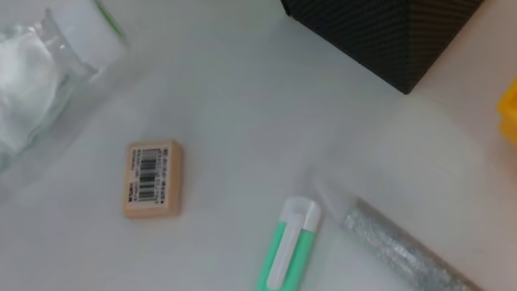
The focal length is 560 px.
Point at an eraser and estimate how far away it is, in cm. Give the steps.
Pixel: (154, 163)
Endpoints: (152, 141), (152, 216)
Size in pixels = 216 - 141 = 75 px
Real size ≈ 3.2 cm
Depth = focal length · real size / size in pixels = 560 · 3.2 / 75 = 23.9 cm
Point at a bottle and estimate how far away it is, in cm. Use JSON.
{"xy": [52, 57], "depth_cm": 25.0}
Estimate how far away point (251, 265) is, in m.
0.23
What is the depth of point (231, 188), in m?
0.24
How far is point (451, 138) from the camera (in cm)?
23.5
